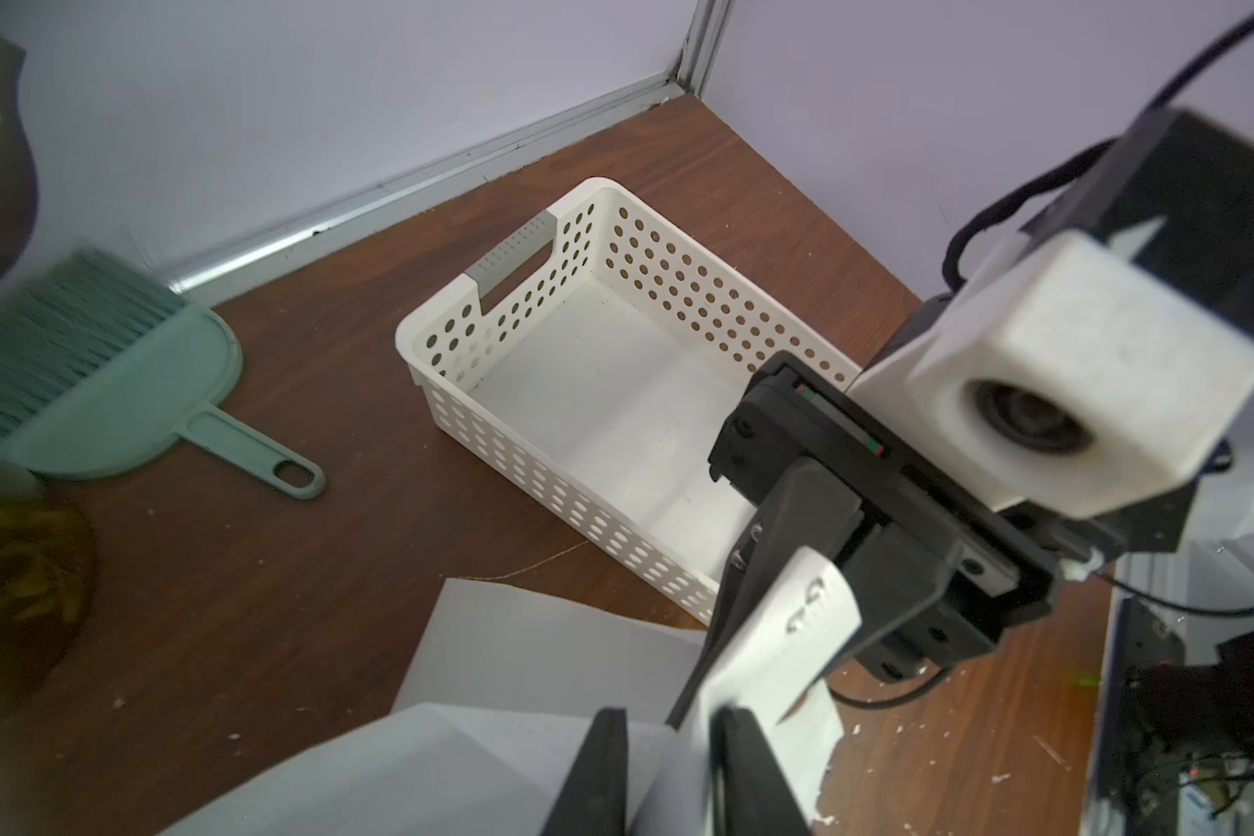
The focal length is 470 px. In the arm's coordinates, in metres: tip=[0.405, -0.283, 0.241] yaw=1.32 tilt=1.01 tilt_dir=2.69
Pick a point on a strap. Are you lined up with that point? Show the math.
Strap: pixel (794, 613)
Spot straight below the gripper: (561, 728)
Offset right in the image ≈ 0.020 m
Offset up in the image ≈ 0.018 m
Image right, in the arm's axes = (cos(yaw), sin(yaw)) = (cos(1.32), sin(1.32)) = (0.248, 0.969)
Image up, in the arm's axes = (-sin(yaw), cos(yaw)) = (-0.969, 0.248)
Move = offset right × image right + offset up × image up = 0.020 × (0.248, 0.969) + 0.018 × (-0.969, 0.248) = (-0.012, 0.024) m
New position = tip + move = (0.405, -0.283) + (-0.012, 0.024) = (0.393, -0.259) m
Distance to move = √((-0.012)² + 0.024²) = 0.027 m
Lined up (within 0.02 m)? 0.027 ≥ 0.02, so no
